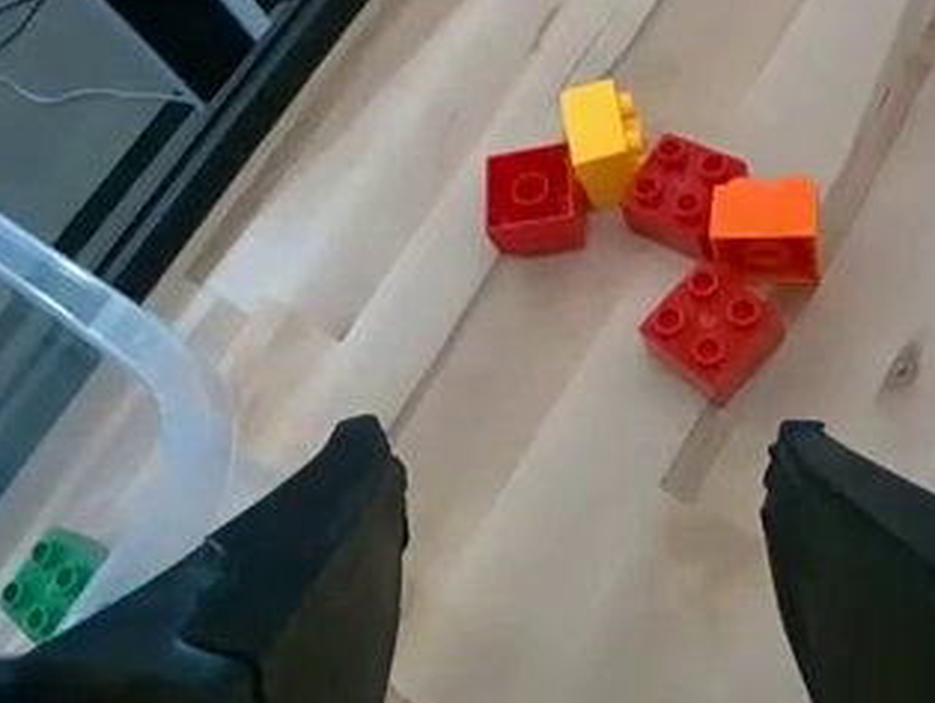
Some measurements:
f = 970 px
### If the arm carries something sideways from the green block at x=46, y=588 to the yellow block at x=600, y=108, which direction does it move across the picture, right or left?
Right

### A puck slides from the red block at x=713, y=329 horizontally toward the left border of the image. Will it go over the image's central vertical line?
Yes

### Sweeping across the image from its right edge, which of the red block at x=713, y=329 or the green block at x=46, y=588 would the gripper draw level with first?
The red block

### Pushing the orange block at x=766, y=215 from its left side in the image, would it travel toward the edge or the middle of the photo?
The edge

